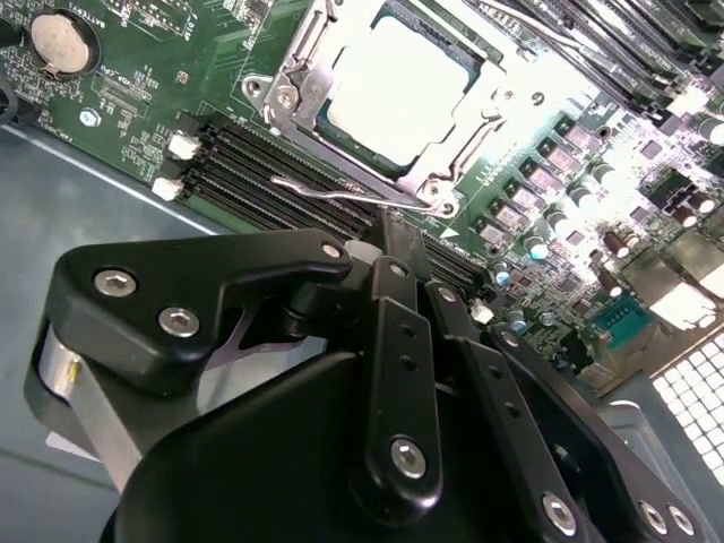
1. Tell me the distance from the camera to the surface at (41, 224).
17.1 cm
2. Let me check the distance from the pale square cpu seen at (397, 91) to the surface at (41, 224).
14.6 cm
3. Depth reading at the pale square cpu seen at (397, 91)?
16.5 cm
4. Can you tell how far the surface at (353, 108) is from the camera?
16.9 cm
5. Work out how much farther the surface at (701, 278) lies from the camera than the surface at (488, 382) does.
9.2 cm
6. Which has the lower depth value, the surface at (190, 326) or the surface at (84, 89)?
the surface at (190, 326)
7. Tell me if the surface at (691, 365) is nearer to the camera than 30 cm. True or false?
true
8. Measure the surface at (488, 382) to the surface at (190, 326), straight line.
5.8 cm
